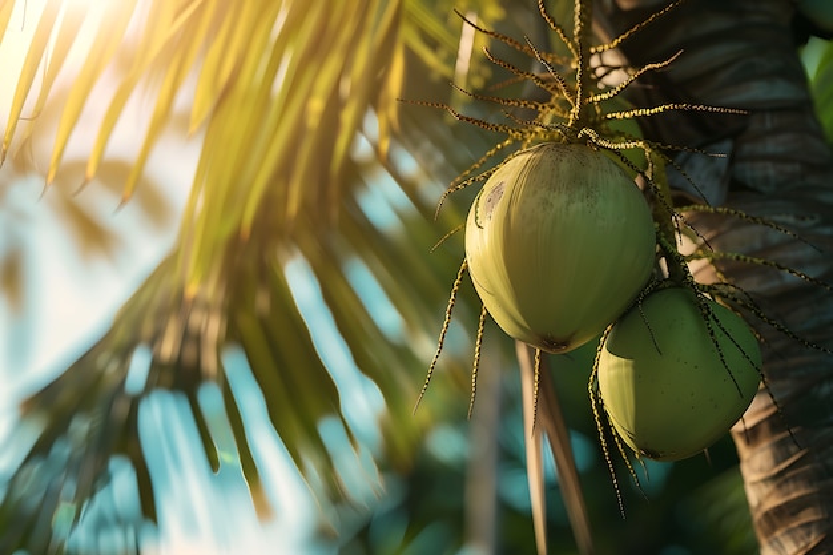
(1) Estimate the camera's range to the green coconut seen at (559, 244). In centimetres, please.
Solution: 176.6cm
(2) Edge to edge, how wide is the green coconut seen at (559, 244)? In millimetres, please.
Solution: 193mm
